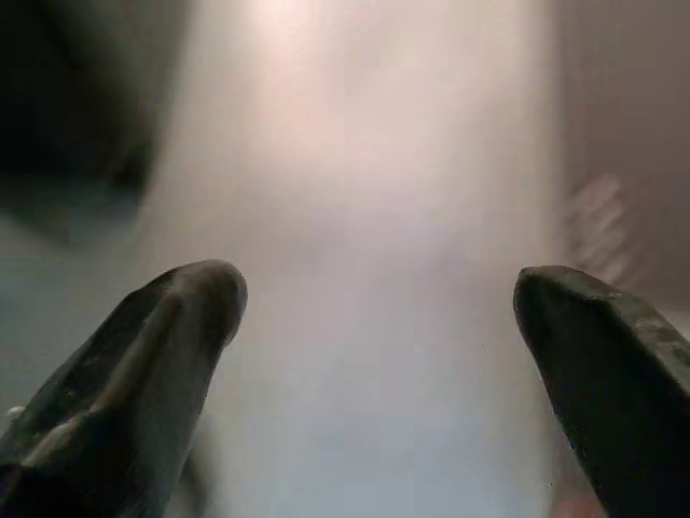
Input: What distance separates pixel <202, 379> from the camera, in cm?
Output: About 8.2 cm from the camera.
Input: What distance separates pixel <637, 339> from the camera, in cm?
Output: About 6.4 cm from the camera.
Input: What distance separates pixel <317, 43> from the camera, in cm?
Output: About 84.0 cm from the camera.
Input: What distance separates pixel <538, 111> from the camera, in cm?
Output: About 82.1 cm from the camera.
Input: What distance separates pixel <331, 21> from the camera, in cm?
Output: About 83.2 cm from the camera.
Input: What distance separates pixel <219, 98> from the camera, in cm?
Output: About 90.2 cm from the camera.
Input: Is pixel <405, 111> less than 190 cm away from where the picture was taken? Reply YES or NO.
Output: YES.
